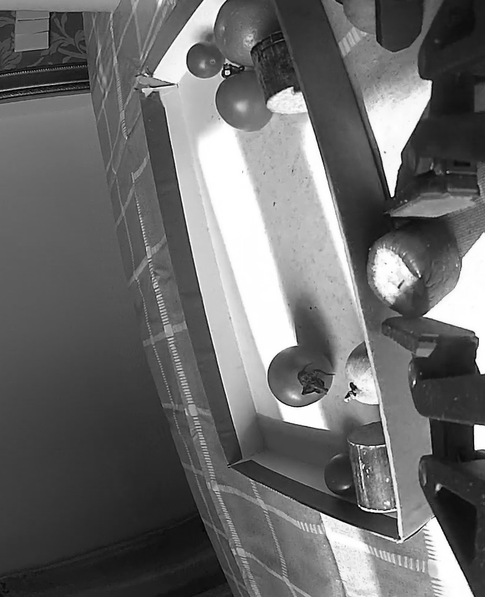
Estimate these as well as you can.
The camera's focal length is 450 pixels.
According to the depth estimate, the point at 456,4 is 65 millimeters from the camera.
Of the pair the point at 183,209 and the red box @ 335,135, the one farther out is the point at 183,209.
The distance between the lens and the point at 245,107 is 220 millimeters.
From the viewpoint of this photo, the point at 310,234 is 232 millimeters away.
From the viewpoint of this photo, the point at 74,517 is 1096 millimeters away.
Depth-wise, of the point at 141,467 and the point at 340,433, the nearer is the point at 340,433.
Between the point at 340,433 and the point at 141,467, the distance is 1076 millimeters.
